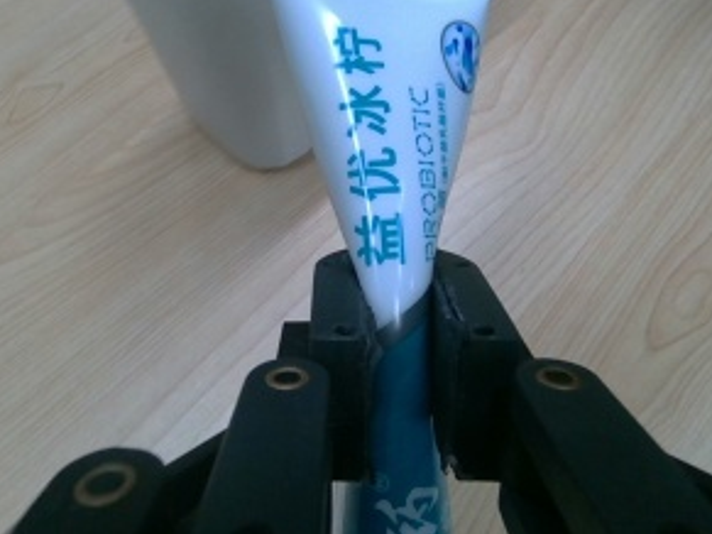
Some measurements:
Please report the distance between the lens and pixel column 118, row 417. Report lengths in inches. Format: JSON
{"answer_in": 8.0}

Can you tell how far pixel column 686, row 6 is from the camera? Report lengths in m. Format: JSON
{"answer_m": 0.276}

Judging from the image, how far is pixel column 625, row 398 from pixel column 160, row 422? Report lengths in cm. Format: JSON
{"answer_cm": 18.2}

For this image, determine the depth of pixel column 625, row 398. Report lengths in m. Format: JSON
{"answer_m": 0.211}

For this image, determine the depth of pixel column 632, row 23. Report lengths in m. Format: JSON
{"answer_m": 0.272}

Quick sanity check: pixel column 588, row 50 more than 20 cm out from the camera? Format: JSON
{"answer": true}

